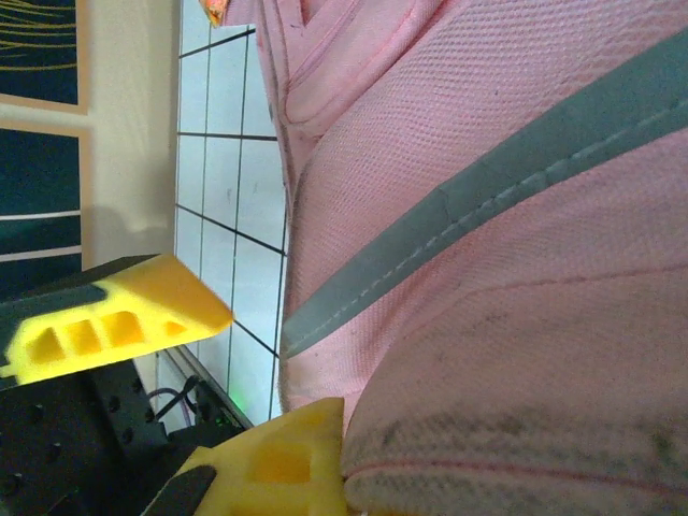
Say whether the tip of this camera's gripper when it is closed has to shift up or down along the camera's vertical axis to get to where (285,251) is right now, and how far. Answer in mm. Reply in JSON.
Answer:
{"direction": "up", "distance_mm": 45}

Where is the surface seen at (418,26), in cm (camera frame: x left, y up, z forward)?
(-2.6, 8.1, 14.4)

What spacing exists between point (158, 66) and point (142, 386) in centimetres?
58.3

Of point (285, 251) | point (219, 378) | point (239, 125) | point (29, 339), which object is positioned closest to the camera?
point (29, 339)

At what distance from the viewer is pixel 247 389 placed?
46.4 centimetres

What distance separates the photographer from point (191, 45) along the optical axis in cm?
53.4

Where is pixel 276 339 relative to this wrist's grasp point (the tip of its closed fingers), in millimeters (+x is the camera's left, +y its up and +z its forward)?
(66, -39, 313)

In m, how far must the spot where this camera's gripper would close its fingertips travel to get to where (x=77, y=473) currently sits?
0.133

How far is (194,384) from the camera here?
22.46 inches

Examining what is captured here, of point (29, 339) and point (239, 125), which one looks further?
point (239, 125)

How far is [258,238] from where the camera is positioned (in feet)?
1.388

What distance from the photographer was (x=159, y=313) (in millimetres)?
128

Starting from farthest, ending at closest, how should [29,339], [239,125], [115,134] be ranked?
[115,134] → [239,125] → [29,339]

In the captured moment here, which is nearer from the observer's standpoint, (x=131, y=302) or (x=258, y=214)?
(x=131, y=302)

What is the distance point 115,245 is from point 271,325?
0.388 m

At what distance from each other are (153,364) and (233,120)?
49.6cm

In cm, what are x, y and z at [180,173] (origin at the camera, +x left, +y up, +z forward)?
(23.0, 12.5, 59.5)

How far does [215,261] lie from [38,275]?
302 millimetres

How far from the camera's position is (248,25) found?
16.35 inches

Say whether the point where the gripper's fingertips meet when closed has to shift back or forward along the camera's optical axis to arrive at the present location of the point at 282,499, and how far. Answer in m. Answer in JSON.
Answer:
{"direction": "back", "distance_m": 0.035}

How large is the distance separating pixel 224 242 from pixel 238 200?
6.0cm

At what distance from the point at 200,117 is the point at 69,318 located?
1.486ft

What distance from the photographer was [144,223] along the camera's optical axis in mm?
676

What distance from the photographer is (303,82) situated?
0.203 meters

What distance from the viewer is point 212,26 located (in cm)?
48.1

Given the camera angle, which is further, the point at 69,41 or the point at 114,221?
the point at 114,221

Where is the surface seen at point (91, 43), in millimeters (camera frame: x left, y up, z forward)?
(345, 300, 575)
